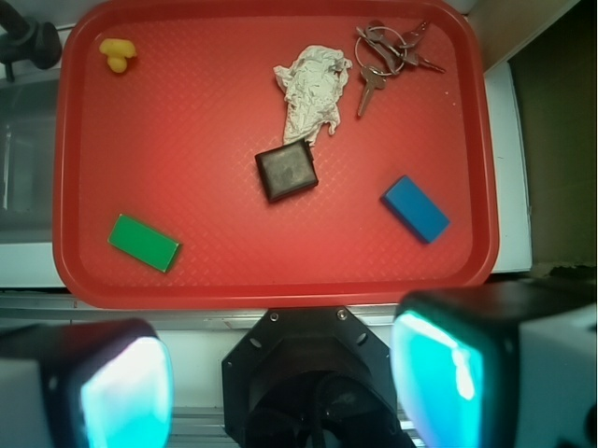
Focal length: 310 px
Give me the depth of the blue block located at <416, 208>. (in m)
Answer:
0.271 m
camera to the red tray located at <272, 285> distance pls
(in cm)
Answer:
27.5 cm
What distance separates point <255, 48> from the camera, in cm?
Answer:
28.4 cm
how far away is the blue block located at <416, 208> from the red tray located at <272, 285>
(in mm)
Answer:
145 mm
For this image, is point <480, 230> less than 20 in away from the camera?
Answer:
yes
